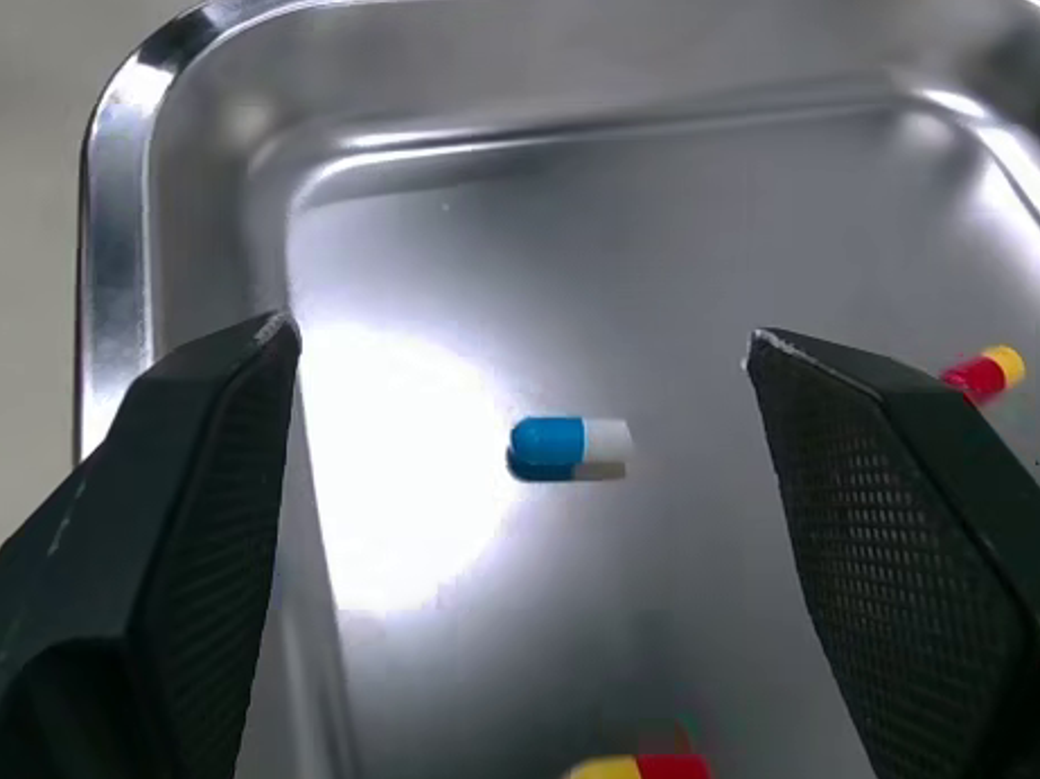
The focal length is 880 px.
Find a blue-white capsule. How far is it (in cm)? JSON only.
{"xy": [551, 448], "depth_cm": 14.4}
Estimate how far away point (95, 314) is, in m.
0.127
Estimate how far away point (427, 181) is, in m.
0.182
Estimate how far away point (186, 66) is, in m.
0.154
